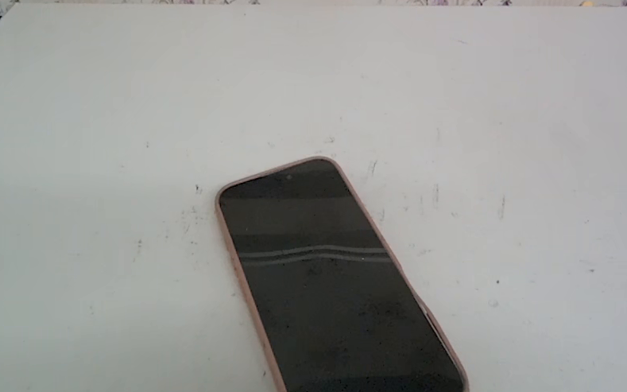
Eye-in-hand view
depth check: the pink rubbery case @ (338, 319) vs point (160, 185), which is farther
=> I think point (160, 185).
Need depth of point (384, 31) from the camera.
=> Roughly 0.433 m from the viewpoint.
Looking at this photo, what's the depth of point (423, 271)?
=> It's roughly 0.276 m from the lens.
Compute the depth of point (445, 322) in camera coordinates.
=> 0.258 m or so.
